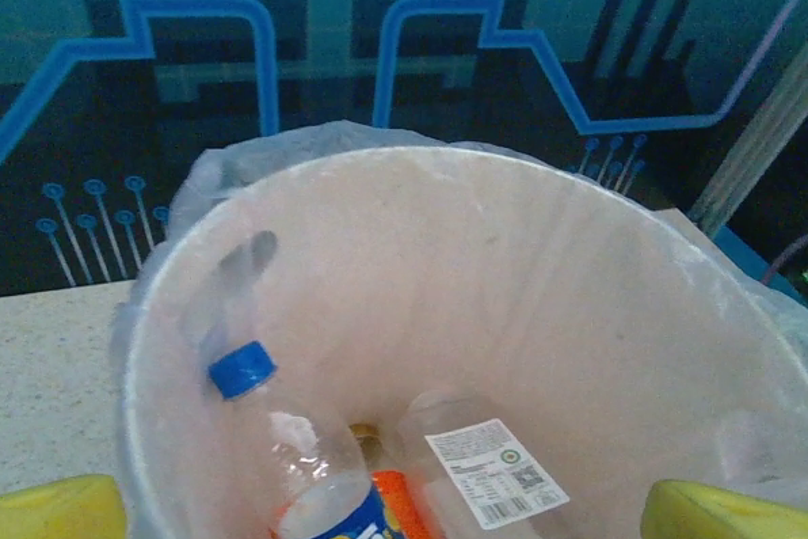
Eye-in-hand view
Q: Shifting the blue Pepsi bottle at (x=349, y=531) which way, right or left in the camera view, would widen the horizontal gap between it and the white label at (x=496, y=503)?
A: Left.
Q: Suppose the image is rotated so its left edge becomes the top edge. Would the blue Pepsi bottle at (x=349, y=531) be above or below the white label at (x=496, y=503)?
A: Above.
